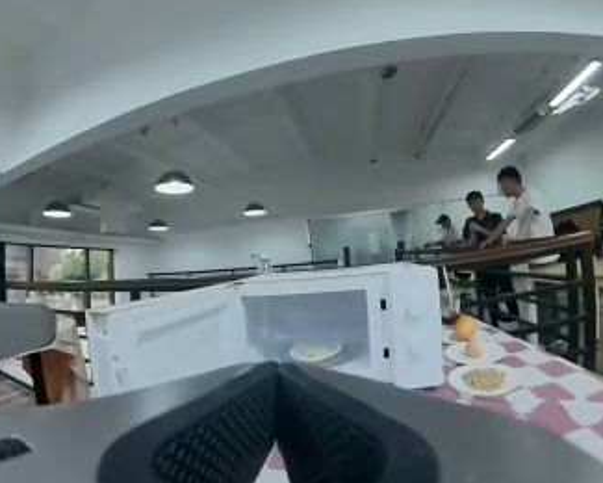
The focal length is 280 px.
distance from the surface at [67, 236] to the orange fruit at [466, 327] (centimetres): 601
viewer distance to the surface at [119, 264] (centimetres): 478
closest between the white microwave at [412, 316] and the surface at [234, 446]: surface at [234, 446]
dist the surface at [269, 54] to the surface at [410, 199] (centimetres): 358
